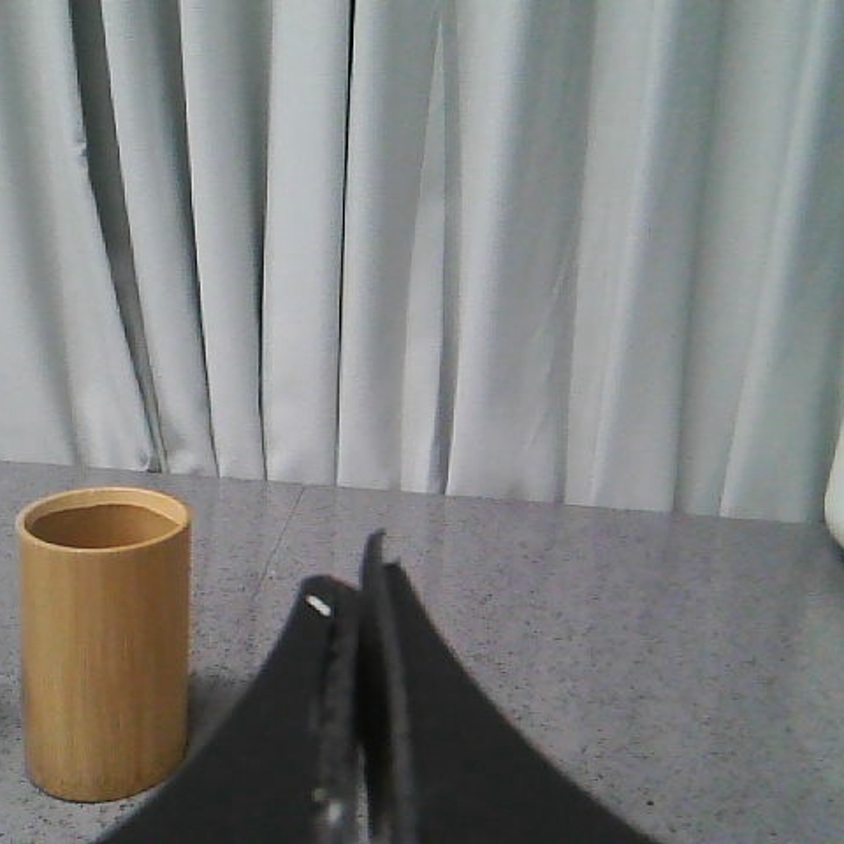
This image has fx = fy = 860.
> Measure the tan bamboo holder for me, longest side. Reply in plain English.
Looks like 5.9 inches.
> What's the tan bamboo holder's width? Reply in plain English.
About 3.0 inches.
